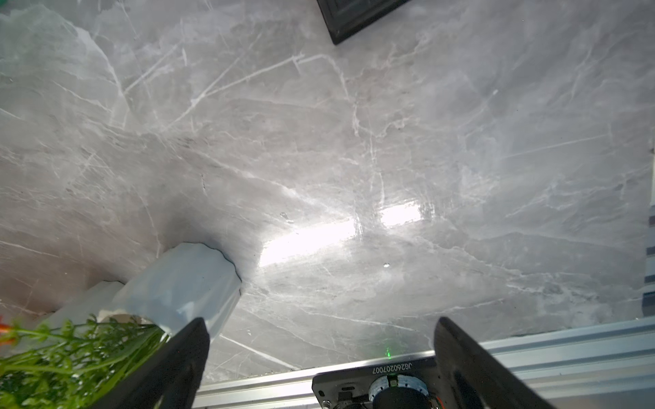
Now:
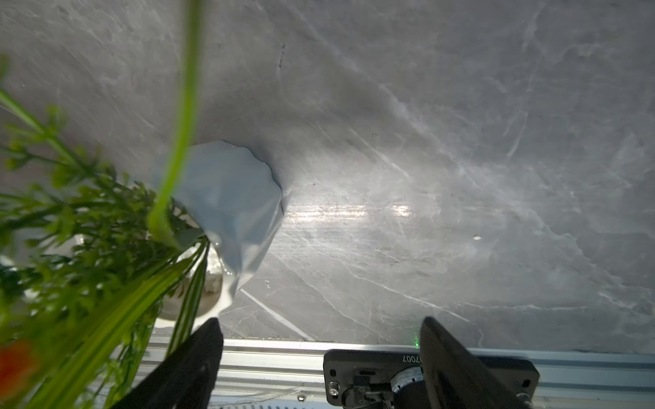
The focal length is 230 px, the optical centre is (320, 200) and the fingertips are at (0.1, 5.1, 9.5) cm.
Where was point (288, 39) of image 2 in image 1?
[203, 170]
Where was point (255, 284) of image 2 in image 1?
[240, 334]
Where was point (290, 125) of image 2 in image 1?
[224, 221]
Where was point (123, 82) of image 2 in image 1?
[114, 221]
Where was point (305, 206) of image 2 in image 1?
[254, 271]
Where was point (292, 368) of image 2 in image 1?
[292, 395]
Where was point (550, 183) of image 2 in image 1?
[422, 214]
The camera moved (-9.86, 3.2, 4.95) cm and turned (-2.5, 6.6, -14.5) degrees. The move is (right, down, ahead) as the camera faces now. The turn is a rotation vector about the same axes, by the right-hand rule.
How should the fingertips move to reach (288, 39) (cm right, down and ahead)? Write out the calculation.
Same point in image 1: (203, 170)
Lens distortion: small
With the camera's turn undone = (203, 170) rotated by (2.5, -6.6, 14.5) degrees = (180, 123)
Disparity in x = 180 - 288 = -108 px
Pixels from centre = 180 - 320 = -140 px
Depth = (focal length · move right - pixels from centre · move ahead) / disparity = (230 · (-9.86) - (-140) · 4.95) / (-108) = (-2267.8 - (-693)) / (-108) = -1574.8 / (-108) = 14.6 cm
Right of the camera ≈ -2.0 cm
Down from the camera ≈ -9.6 cm
Offset = (right, down, depth) - fingertips = (-2.0, -9.6, 14.6) - (0.1, 5.1, 9.5) = (-2.1, -14.7, 5.1) cm
Would closing now pinch that exact spot? no
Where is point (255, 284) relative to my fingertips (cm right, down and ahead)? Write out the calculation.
Same point in image 1: (240, 334)
Lens distortion: small
With the camera's turn undone = (240, 334) rotated by (2.5, -6.6, 14.5) degrees = (180, 300)
Disparity in x = 180 - 255 = -75 px
Pixels from centre = 180 - 320 = -140 px
Depth = (focal length · move right - pixels from centre · move ahead) / disparity = (230 · (-9.86) - (-140) · 4.95) / (-75) = (-2267.8 - (-693)) / (-75) = -1574.8 / (-75) = 21.0 cm
Right of the camera ≈ -6.0 cm
Down from the camera ≈ 7.2 cm
Offset = (right, down, depth) - fingertips = (-6.0, 7.2, 21.0) - (0.1, 5.1, 9.5) = (-6.1, 2.1, 11.5) cm
Would closing now pinch that exact spot? no
